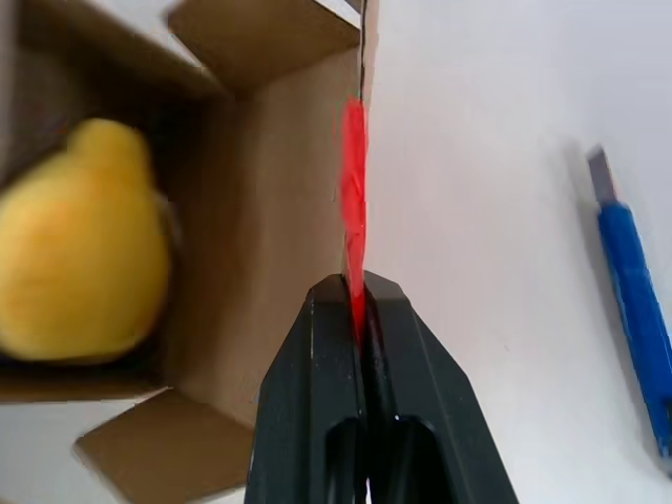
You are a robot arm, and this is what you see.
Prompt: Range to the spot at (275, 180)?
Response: roughly 6.2 in

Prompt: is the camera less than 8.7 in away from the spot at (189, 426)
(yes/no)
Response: yes

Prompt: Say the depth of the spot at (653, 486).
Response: roughly 6.7 in

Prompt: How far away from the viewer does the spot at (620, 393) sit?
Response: roughly 7.0 in

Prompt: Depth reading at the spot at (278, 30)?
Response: roughly 5.8 in

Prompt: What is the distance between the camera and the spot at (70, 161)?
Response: roughly 5.3 in

